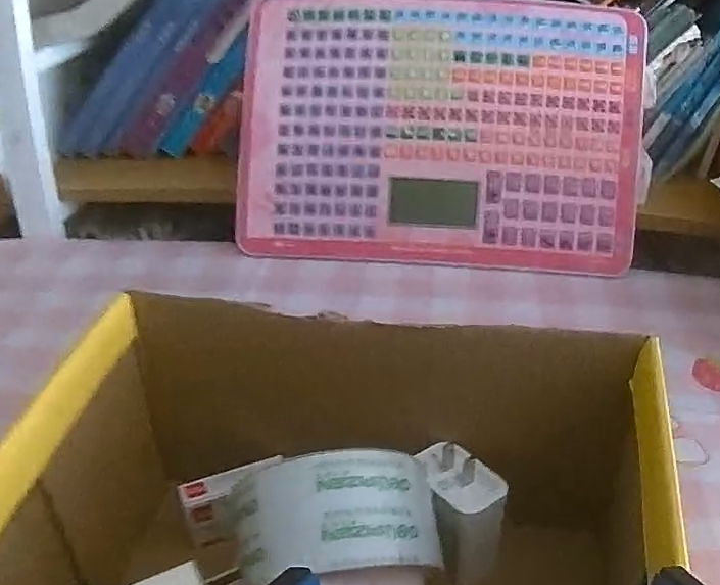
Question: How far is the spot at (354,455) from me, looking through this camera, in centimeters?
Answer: Its depth is about 28 centimeters.

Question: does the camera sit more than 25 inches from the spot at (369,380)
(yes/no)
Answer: No.

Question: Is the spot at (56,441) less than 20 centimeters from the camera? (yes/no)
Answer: No.

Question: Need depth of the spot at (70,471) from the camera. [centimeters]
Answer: 30 centimeters from the camera.

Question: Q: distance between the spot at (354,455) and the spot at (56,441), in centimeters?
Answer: Approximately 12 centimeters.

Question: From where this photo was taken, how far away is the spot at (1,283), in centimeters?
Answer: 62 centimeters.

